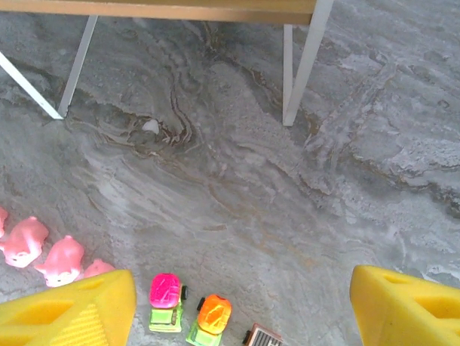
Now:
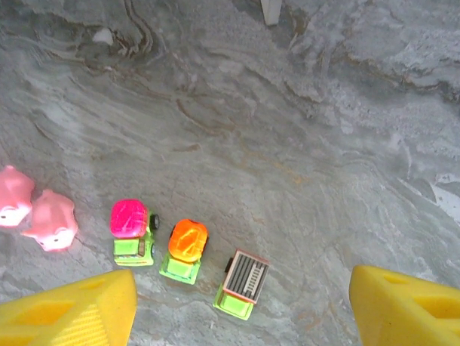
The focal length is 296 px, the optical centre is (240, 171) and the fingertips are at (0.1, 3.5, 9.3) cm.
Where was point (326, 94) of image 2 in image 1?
[334, 188]
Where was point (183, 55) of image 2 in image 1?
[216, 146]
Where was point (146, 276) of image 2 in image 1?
[173, 341]
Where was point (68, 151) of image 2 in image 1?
[114, 223]
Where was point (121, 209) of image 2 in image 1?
[161, 283]
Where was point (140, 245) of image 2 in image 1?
[173, 315]
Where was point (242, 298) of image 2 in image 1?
out of view
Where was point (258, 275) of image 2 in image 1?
out of view
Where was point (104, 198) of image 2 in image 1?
[142, 267]
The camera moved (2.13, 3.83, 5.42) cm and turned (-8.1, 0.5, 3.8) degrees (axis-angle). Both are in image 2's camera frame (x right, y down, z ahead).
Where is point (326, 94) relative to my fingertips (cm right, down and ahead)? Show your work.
Same point in image 1: (334, 188)
Lens distortion: small
Corrected for the turn = (334, 188) rotated by (8.1, -0.5, -3.8) degrees = (331, 140)
Parallax in y = 140 - 94 = 46 px
Pixels from centre = 140 - 171 = -31 px
Depth = (focal length * move down - pixels from centre * move ahead) / parallax = (296 * 3.83 - (-31) * 5.42) / 46 = (1133.68 - (-168.02)) / 46 = 1301.7 / 46 = 28.3 cm
Right of the camera ~ 8.4 cm
Down from the camera ~ -7.3 cm
Offset = (right, down, depth) - fingertips = (8.4, -7.3, 28.3) - (0.1, 3.5, 9.3) = (8.3, -10.8, 19.0) cm
Between the fingers? no
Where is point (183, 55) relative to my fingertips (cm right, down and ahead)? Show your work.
Same point in image 1: (216, 146)
Lens distortion: small
Corrected for the turn = (216, 146) rotated by (8.1, -0.5, -3.8) degrees = (210, 105)
Parallax in y = 105 - 55 = 50 px
Pixels from centre = 105 - 171 = -66 px
Depth = (focal length * move down - pixels from centre * move ahead) / parallax = (296 * 3.83 - (-66) * 5.42) / 50 = (1133.68 - (-357.72)) / 50 = 1491.4 / 50 = 29.8 cm
Right of the camera = (x - centre x) * depth / focal length = (183 - 240) * 29.8 / 296 = -5.7 cm
Down from the camera = (y - centre y) * depth / focal length = (55 - 171) * 29.8 / 296 = -11.7 cm
Offset = (right, down, depth) - fingertips = (-5.7, -11.7, 29.8) - (0.1, 3.5, 9.3) = (-5.8, -15.2, 20.5) cm
Between the fingers? no
